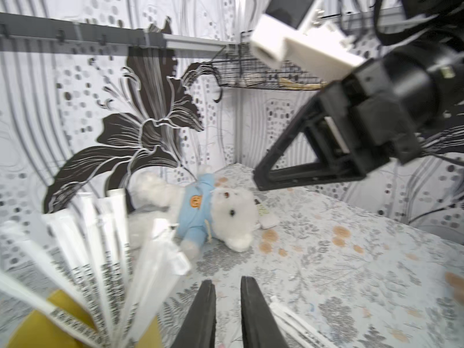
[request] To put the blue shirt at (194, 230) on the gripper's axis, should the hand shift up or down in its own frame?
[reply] You'd move down.
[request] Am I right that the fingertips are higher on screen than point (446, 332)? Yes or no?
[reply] Yes.
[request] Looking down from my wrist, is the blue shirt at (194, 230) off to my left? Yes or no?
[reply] Yes.
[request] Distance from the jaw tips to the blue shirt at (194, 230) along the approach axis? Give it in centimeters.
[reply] Close to 27 centimeters.
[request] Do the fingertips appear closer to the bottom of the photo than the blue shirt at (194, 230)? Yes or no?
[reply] Yes.
